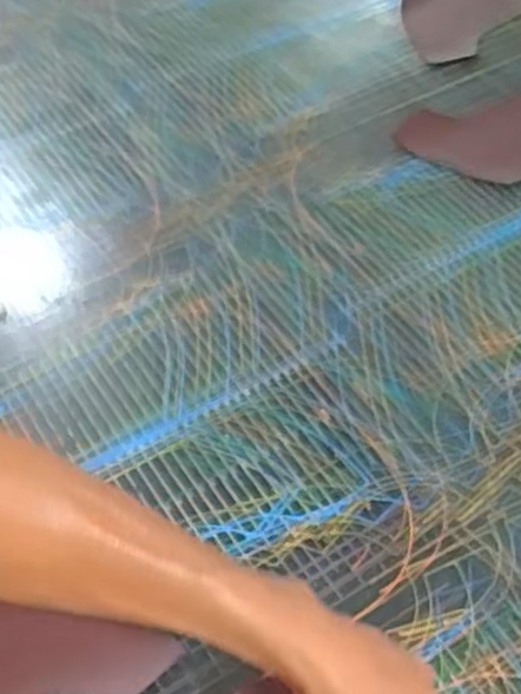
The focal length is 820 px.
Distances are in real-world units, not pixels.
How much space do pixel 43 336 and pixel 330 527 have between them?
12.04 inches

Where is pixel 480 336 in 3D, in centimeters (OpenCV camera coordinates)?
(18.9, -0.7, 70.2)

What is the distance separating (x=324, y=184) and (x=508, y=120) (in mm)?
221

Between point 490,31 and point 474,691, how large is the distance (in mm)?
755

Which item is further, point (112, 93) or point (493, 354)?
point (112, 93)

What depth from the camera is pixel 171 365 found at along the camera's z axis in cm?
69.2

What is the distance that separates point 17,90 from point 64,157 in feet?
0.386

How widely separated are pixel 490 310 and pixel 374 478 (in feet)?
0.668

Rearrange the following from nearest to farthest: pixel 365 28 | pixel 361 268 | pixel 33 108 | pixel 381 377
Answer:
pixel 381 377 < pixel 361 268 < pixel 33 108 < pixel 365 28

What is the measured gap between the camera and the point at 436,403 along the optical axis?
2.163 ft

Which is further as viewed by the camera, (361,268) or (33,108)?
(33,108)

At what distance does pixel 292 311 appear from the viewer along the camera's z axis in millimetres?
729

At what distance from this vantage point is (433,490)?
60.8 cm

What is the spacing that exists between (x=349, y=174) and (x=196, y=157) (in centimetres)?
15.5

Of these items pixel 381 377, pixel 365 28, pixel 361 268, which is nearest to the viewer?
pixel 381 377

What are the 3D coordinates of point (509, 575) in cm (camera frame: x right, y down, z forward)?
(17.8, 16.3, 56.2)

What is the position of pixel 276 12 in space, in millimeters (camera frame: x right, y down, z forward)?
(20, -389, 1019)

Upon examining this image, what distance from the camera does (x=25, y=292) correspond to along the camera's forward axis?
29.74 inches

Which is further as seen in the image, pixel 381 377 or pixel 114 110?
pixel 114 110

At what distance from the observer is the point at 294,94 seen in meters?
0.915

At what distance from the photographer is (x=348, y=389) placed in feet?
2.197

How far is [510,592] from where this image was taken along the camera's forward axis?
55.4 centimetres

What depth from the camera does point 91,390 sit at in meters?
0.680
